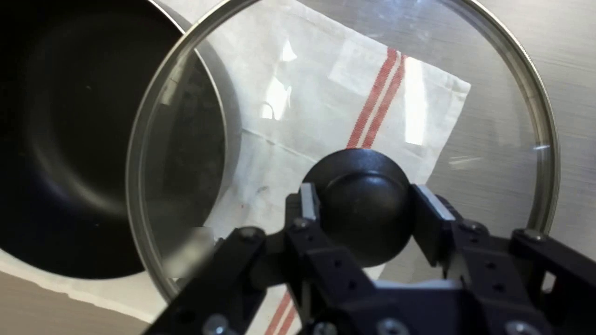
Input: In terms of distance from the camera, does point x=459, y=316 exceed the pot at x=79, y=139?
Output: No.
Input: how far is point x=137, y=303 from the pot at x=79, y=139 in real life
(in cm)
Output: 20.7 cm.
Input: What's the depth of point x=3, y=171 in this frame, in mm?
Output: 340 mm.
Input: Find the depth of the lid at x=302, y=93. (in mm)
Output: 348 mm.
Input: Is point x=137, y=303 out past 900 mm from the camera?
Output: No.
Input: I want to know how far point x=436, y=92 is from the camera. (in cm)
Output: 34.1 cm.
